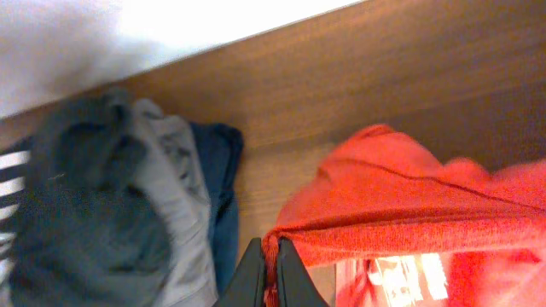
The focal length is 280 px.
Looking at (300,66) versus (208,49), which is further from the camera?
(208,49)

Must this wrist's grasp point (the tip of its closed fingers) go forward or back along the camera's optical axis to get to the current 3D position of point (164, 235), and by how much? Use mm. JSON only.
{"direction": "forward", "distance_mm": 176}

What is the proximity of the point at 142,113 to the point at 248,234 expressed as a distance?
0.618 ft

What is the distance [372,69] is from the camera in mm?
329

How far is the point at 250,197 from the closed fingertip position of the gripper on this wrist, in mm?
260

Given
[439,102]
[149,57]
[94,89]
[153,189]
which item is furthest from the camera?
[94,89]

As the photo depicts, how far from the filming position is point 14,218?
0.901ft

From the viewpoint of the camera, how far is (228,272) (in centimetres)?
33.9

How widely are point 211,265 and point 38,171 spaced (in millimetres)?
193

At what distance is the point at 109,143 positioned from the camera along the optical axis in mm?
258

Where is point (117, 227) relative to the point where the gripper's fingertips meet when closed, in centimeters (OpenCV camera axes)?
(-13.9, 3.2, 15.0)

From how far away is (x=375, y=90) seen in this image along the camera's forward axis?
32.6 centimetres

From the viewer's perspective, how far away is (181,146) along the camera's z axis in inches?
12.29

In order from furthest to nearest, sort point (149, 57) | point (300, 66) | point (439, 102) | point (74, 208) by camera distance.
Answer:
point (149, 57), point (300, 66), point (439, 102), point (74, 208)

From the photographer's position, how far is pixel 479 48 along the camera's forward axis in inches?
11.94

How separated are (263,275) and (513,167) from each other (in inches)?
13.10

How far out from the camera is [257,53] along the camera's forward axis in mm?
366

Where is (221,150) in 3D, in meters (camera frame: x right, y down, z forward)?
(-0.062, -0.004, 0.327)

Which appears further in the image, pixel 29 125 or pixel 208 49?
pixel 29 125

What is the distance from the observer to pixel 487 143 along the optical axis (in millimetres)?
294

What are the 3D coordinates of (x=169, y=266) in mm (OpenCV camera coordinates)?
(-104, 111, 272)

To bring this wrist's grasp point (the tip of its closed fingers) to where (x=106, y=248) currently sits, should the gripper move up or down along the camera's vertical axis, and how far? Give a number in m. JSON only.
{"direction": "down", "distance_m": 0.050}

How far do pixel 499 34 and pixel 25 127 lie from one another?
679 millimetres

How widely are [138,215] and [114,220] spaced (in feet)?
0.067

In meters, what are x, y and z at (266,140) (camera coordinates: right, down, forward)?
(-0.010, -0.018, 0.354)

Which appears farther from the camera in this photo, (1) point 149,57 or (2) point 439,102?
(1) point 149,57

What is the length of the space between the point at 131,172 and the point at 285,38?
9.61 inches
